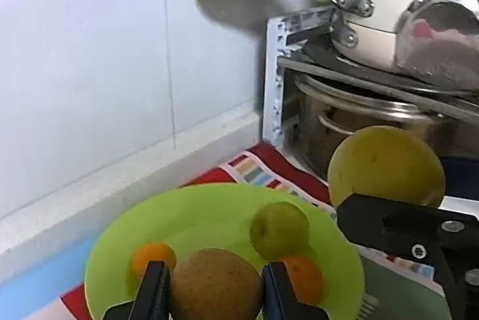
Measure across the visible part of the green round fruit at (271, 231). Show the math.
Actual size ≈ 5.0 cm
Edges: (249, 235), (309, 226)
Apparent size = sqrt((309 - 249)^2 + (235 - 226)^2) = 61 px
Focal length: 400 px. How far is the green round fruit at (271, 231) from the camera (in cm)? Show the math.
Distance from the camera = focal length * actual size / apparent size = 400 * 5.0 / 61 = 32.8 cm
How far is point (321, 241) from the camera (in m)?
0.34
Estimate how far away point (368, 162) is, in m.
0.15
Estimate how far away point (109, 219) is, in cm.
36.2
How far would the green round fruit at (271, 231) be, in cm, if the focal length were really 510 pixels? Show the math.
Distance from the camera = focal length * actual size / apparent size = 510 * 5.0 / 61 = 41.8 cm
